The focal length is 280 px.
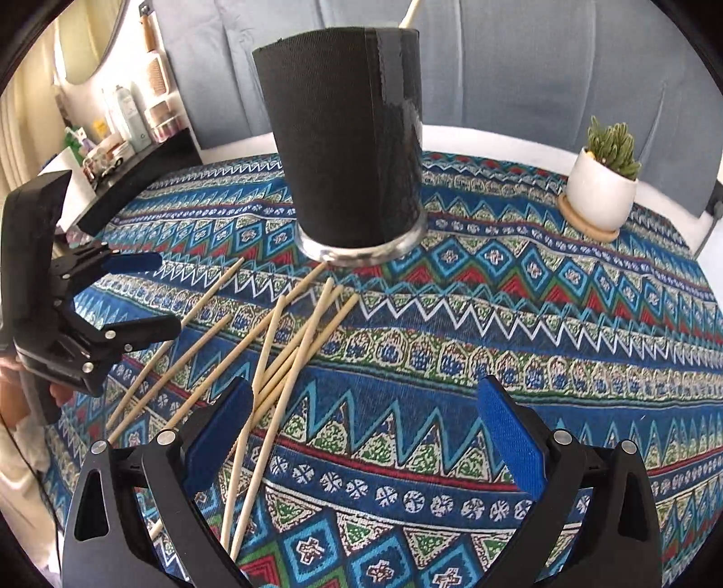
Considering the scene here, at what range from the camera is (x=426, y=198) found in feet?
0.83

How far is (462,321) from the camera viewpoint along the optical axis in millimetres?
166

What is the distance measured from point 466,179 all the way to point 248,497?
0.34 m

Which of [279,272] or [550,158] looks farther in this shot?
[550,158]

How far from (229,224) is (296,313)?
155 mm

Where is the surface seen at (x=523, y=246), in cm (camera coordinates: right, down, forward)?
(13.4, -4.6, 19.8)

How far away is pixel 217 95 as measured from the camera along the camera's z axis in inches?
15.55

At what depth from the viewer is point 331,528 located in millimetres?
103

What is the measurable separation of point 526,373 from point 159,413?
24.1 cm

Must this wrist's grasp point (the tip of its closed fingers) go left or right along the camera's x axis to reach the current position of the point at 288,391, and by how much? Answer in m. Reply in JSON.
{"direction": "left", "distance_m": 0.042}

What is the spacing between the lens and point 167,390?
156 mm

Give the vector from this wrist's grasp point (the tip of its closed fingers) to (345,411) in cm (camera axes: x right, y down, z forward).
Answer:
(-0.9, 2.2, 1.2)

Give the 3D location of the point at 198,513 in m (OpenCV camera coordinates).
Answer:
(-0.038, 0.050, 0.043)

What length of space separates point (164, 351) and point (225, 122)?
1.697 ft

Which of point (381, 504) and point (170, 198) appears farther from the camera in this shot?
point (170, 198)

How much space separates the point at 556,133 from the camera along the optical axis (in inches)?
11.64

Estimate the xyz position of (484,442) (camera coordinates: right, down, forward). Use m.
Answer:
(0.064, 0.073, 0.121)

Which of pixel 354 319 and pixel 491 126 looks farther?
pixel 491 126

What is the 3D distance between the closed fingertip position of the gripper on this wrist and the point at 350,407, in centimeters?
2.5

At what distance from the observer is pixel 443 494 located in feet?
0.35

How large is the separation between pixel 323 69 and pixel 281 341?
0.16 metres

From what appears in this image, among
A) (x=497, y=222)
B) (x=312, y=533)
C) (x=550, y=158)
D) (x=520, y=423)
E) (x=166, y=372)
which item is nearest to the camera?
(x=520, y=423)

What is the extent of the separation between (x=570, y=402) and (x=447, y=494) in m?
0.09

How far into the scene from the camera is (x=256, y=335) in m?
0.18

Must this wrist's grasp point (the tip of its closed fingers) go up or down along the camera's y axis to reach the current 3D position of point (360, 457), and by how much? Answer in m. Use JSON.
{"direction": "down", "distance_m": 0.043}

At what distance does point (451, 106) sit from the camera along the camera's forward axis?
334 millimetres

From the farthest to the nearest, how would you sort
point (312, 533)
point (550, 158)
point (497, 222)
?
point (550, 158) > point (497, 222) > point (312, 533)
